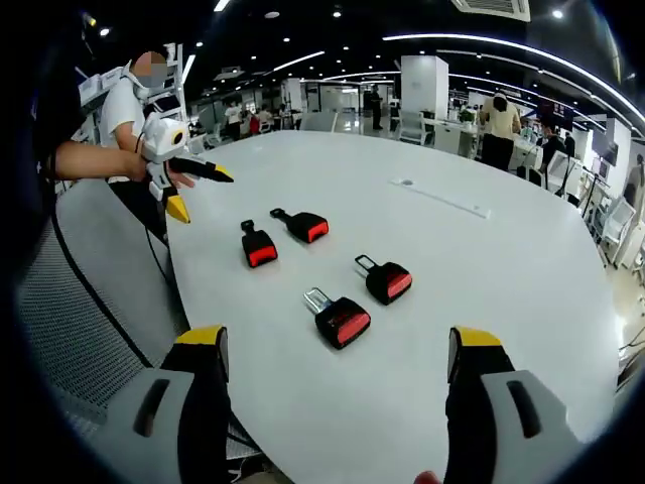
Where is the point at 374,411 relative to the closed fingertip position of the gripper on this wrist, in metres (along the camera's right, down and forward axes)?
(0.040, 0.105, 0.031)

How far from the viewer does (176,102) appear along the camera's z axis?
4.699 feet

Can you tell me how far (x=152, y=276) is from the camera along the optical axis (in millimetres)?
275

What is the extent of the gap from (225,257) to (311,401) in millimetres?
288

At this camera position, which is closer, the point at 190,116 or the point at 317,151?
the point at 317,151

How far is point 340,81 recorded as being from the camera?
5421 millimetres

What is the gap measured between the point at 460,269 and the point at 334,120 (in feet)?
4.710

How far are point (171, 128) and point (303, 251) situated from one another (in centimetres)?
31.6

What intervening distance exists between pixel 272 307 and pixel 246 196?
0.400m

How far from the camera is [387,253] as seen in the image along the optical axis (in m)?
0.350

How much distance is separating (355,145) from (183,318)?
3.403ft

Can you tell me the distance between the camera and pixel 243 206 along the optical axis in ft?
1.702

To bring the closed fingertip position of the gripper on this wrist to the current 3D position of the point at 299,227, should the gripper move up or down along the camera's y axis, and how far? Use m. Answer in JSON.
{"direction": "up", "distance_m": 0.086}

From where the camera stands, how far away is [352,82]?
541.7 centimetres

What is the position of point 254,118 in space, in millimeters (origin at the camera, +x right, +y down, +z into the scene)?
(-1772, -2918, 4276)

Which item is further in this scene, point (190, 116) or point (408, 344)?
point (190, 116)

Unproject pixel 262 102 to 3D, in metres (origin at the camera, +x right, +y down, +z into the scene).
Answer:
(-2.091, -4.371, 5.486)

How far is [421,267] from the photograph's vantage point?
31.8 centimetres

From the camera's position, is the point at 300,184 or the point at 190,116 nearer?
the point at 300,184

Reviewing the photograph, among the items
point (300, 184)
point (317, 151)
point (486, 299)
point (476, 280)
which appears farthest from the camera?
point (317, 151)

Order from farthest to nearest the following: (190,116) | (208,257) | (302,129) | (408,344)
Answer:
1. (190,116)
2. (302,129)
3. (208,257)
4. (408,344)

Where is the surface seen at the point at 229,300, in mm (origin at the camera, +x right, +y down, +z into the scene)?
(-145, 87, 278)

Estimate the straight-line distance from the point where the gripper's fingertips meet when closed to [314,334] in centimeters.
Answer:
12.4

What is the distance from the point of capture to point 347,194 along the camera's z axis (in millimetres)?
536

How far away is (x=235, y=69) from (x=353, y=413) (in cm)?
699.2

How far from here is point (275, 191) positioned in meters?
0.579

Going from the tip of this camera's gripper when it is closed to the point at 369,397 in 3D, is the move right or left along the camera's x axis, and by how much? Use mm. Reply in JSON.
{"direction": "right", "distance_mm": 37}
